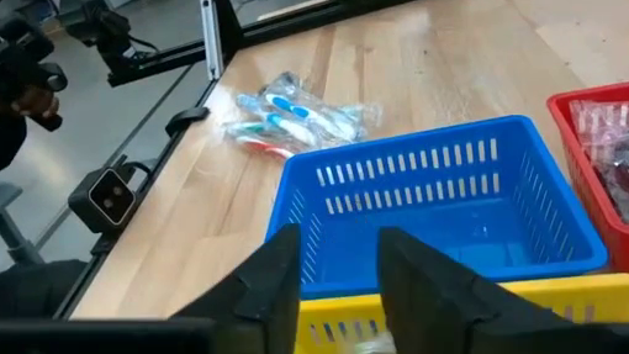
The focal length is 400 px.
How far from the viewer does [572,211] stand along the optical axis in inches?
7.04

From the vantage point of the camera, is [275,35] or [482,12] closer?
[482,12]

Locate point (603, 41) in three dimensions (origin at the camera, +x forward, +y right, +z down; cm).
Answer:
(37.8, 27.0, -12.7)

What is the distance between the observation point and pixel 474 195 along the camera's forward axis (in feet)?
0.88

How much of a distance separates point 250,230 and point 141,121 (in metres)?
2.95

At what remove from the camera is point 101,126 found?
122.81 inches

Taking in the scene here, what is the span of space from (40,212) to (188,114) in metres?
2.32

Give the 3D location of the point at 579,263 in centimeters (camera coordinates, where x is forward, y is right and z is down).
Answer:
(16.1, 10.5, 3.4)

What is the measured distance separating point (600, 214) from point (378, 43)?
1.347ft

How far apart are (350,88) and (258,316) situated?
1.390 feet

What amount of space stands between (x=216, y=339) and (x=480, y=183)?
257 mm

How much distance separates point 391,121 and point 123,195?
270 mm

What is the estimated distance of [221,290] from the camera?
67 mm

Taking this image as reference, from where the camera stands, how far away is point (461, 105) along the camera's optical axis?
0.37 meters

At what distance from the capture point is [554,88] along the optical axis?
13.66 inches

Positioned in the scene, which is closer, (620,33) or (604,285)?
(604,285)

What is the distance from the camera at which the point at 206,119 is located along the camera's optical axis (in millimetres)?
517

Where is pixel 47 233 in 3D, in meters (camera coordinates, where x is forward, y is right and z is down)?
(2.058, -1.432, 0.304)

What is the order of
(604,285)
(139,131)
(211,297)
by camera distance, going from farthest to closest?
(139,131)
(604,285)
(211,297)

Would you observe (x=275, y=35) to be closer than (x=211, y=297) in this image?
No

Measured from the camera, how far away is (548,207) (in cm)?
20.4

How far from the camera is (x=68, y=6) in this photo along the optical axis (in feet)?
2.18

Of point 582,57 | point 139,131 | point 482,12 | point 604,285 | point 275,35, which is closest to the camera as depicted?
point 604,285
